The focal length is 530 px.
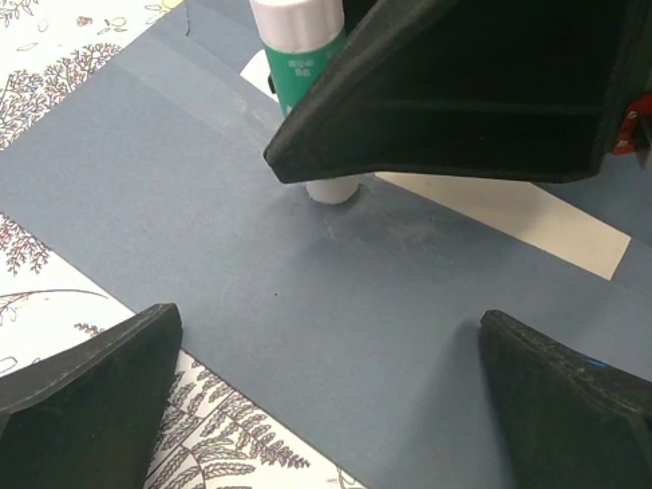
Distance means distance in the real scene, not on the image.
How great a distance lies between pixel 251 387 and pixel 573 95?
10.7cm

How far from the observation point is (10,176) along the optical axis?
0.580 ft

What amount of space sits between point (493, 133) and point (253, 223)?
0.079 meters

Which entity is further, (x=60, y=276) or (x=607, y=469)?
(x=60, y=276)

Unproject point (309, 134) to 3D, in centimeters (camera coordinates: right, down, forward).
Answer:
(-0.4, -2.6, 12.8)

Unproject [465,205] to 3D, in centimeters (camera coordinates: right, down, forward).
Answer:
(4.6, -1.3, 17.1)

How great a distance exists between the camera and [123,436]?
0.109 m

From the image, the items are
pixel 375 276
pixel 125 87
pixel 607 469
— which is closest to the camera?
pixel 607 469

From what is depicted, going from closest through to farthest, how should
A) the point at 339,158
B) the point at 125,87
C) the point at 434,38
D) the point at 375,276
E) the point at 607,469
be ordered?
the point at 607,469, the point at 434,38, the point at 339,158, the point at 375,276, the point at 125,87

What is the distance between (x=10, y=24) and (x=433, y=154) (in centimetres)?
18.3

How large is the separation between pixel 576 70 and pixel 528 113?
0.056ft

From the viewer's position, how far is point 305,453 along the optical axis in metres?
0.138

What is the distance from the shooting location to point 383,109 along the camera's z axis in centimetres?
12.0

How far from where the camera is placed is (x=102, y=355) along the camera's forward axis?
0.336 feet

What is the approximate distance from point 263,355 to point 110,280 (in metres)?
0.053

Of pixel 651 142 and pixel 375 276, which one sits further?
pixel 375 276

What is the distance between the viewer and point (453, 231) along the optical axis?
16.7 cm

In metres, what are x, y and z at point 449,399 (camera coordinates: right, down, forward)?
(0.034, 0.043, 0.144)

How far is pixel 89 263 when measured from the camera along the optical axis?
16.2 centimetres

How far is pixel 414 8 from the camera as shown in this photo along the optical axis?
95mm

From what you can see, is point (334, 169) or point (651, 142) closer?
point (651, 142)

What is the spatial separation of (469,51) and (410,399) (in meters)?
0.090

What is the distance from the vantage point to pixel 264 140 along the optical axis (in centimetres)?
18.3
